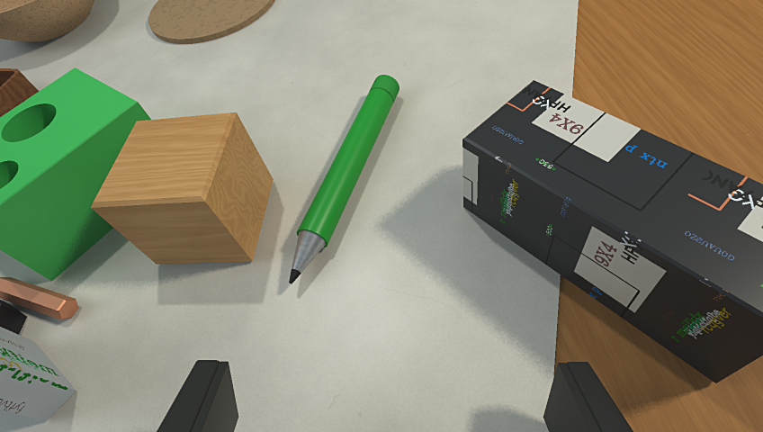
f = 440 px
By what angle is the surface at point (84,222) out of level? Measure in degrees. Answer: 90°
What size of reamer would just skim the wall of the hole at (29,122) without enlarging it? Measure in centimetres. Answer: 2.5cm
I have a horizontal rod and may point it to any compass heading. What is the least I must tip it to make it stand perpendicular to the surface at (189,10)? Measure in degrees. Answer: 90°
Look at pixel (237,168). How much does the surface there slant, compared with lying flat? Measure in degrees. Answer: 90°
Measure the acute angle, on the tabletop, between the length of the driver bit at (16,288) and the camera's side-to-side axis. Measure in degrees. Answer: 19°
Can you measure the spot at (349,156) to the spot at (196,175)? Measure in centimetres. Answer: 6.7cm
